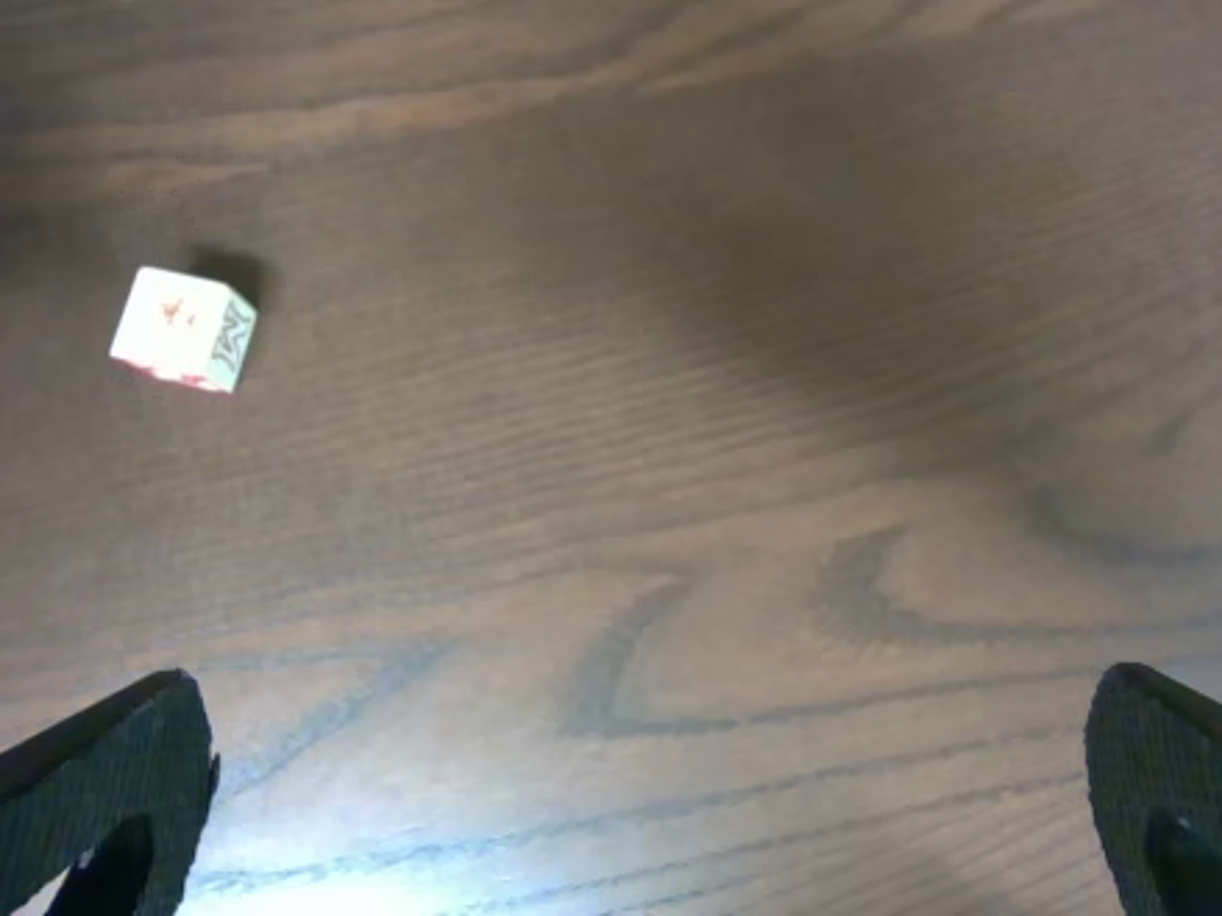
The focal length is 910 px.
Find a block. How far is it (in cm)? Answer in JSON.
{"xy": [182, 341], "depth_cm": 28.3}
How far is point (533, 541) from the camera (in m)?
0.307
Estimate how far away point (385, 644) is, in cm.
29.7
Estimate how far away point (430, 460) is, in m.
0.310
